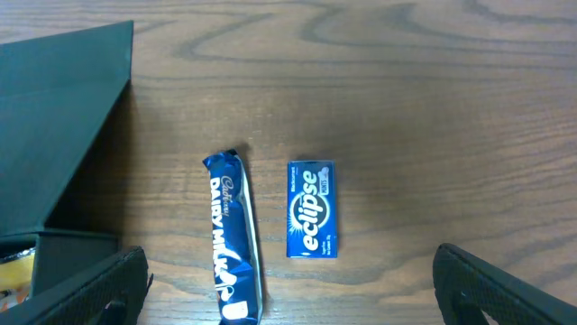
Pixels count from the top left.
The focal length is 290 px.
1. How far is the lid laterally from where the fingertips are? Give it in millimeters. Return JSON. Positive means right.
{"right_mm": -248}
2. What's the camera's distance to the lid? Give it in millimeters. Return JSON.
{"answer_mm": 324}
